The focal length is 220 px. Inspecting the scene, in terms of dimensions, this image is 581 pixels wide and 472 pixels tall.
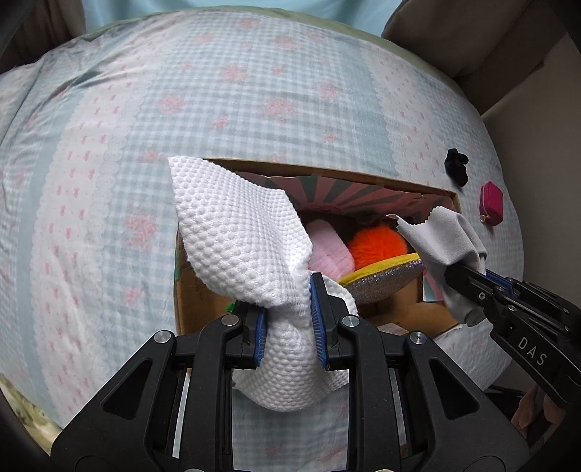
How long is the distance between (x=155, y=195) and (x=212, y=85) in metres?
0.204

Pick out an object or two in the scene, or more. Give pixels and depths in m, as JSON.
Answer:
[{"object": "grey cloth", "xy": [443, 240], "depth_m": 0.131}, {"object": "white textured cloth", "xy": [240, 236], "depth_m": 0.091}, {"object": "open cardboard box", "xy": [327, 173], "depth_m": 0.194}]

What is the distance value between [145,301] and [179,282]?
12.6cm

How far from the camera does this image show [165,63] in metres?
0.292

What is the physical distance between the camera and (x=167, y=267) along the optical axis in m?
0.226

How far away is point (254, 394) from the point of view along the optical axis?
0.315ft

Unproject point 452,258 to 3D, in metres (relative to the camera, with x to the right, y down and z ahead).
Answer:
(0.110, 0.025, 0.121)

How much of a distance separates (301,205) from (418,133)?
1.083 ft

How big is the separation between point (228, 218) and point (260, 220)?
0.83 inches

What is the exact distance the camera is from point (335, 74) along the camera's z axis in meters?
0.370

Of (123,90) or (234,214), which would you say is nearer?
(234,214)

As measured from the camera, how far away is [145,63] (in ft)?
0.930

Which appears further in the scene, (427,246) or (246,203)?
(427,246)

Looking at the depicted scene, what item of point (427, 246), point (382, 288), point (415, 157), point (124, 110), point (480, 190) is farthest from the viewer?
point (480, 190)

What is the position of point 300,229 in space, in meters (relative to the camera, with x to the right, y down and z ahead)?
(0.006, 0.005, 0.143)

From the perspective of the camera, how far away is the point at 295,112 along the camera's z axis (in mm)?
321

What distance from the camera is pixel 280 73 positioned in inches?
13.26

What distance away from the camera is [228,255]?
3.35 inches
